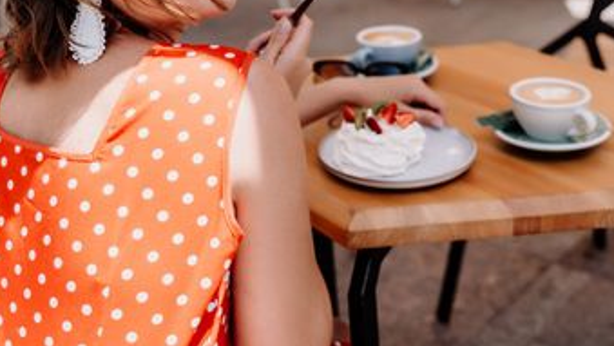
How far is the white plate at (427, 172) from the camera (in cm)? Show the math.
Endpoints: (318, 160), (476, 155)
Actual span: about 24.4 cm
Apparent span = sqrt((476 - 318)^2 + (160 - 155)^2) = 158 px
Focal length: about 980 px
Distance from the camera = focal length * actual span / apparent span = 980 * 24.4 / 158 = 151.3 cm
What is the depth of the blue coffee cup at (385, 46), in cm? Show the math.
Endpoints: (355, 40), (423, 44)
Actual span: about 13.6 cm
Apparent span = sqrt((423 - 355)^2 + (44 - 40)^2) = 68 px
Distance from the camera = focal length * actual span / apparent span = 980 * 13.6 / 68 = 196.0 cm
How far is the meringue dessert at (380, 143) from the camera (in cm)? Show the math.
Endpoints: (334, 137), (426, 137)
Actual span: about 13.8 cm
Apparent span = 426 - 334 = 92 px
Distance from the camera = focal length * actual span / apparent span = 980 * 13.8 / 92 = 147.0 cm
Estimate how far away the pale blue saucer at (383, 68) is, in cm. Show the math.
Endpoints: (352, 64), (438, 64)
Actual span: about 17.3 cm
Apparent span = 438 - 352 = 86 px
Distance from the camera = focal length * actual span / apparent span = 980 * 17.3 / 86 = 197.1 cm
